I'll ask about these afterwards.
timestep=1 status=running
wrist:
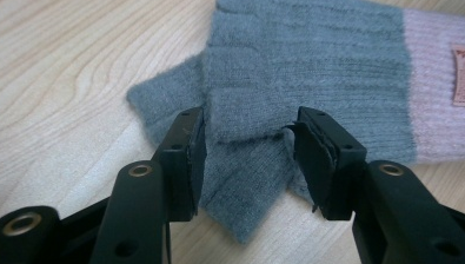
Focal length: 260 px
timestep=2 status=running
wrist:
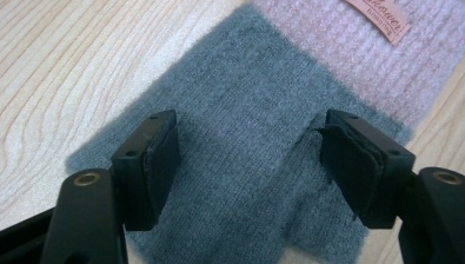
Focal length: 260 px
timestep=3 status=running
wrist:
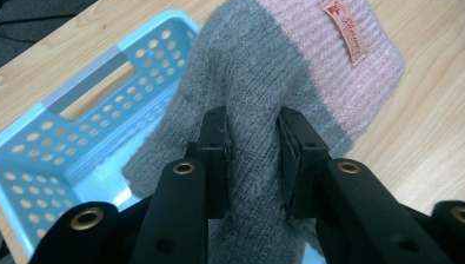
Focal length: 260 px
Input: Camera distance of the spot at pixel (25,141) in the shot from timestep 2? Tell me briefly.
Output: Roughly 11.3cm.
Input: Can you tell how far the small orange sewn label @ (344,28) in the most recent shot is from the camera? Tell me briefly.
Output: Somewhere near 12.5cm.
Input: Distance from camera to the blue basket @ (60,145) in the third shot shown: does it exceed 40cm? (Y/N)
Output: N
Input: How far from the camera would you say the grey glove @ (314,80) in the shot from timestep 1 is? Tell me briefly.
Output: The grey glove @ (314,80) in the shot from timestep 1 sits about 11.6cm away.
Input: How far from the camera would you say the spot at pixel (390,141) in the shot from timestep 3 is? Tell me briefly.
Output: 26.4cm.
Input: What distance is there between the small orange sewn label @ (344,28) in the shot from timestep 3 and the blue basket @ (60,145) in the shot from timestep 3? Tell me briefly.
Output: I'd say 26.3cm.
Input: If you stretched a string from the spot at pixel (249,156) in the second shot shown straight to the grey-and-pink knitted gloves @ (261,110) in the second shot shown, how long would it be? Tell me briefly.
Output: Close to 2.1cm.
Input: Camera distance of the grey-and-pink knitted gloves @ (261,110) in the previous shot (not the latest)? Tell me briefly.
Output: Its depth is about 10.7cm.
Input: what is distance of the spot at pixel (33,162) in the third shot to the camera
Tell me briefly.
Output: I'd say 23.8cm.
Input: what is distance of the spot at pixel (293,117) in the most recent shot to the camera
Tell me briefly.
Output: Roughly 9.9cm from the viewpoint.
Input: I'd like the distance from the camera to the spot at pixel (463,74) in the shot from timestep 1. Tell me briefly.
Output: It's about 12.5cm away.
